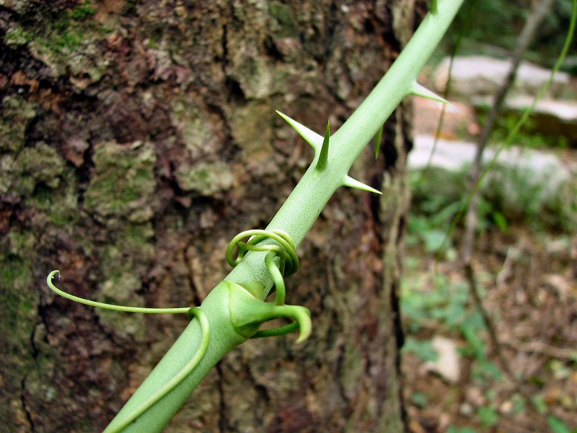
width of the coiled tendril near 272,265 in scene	1.3 centimeters
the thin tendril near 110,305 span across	0.1 centimeters
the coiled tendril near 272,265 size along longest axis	2.1 centimeters
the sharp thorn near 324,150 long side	1.0 centimeters
